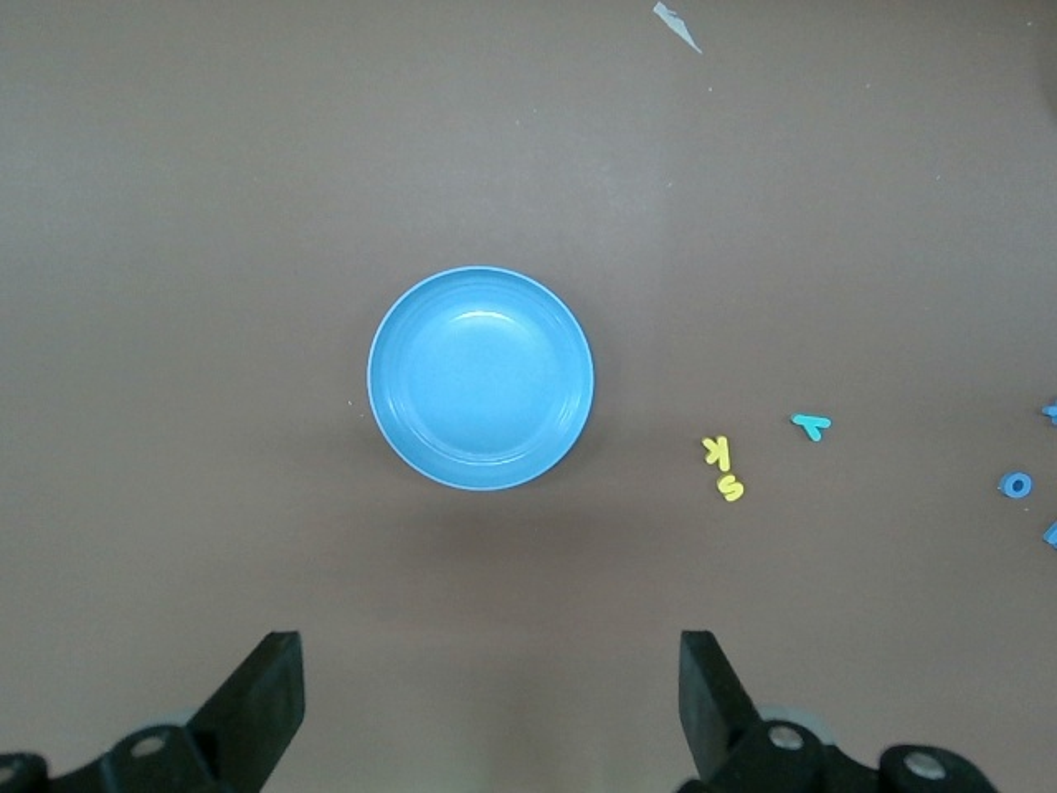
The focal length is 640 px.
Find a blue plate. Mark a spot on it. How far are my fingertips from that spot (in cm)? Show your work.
Where the fingertips would meet: pixel (493, 645), depth ~ 16.4 cm
Blue plate: pixel (479, 379), depth ~ 58.1 cm
Ahead = object depth - fingertip depth = 58.1 - 16.4 = 41.7 cm
Right of the fingertips ~ -3.8 cm
Down from the fingertips ~ -8.5 cm
Distance = sqrt(ahead**2 + right**2 + down**2) = sqrt(41.7**2 + (-3.8)**2 + (-8.5)**2) = 42.7 cm
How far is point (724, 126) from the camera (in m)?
0.55
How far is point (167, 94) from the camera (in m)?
0.55
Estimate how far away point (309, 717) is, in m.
0.65
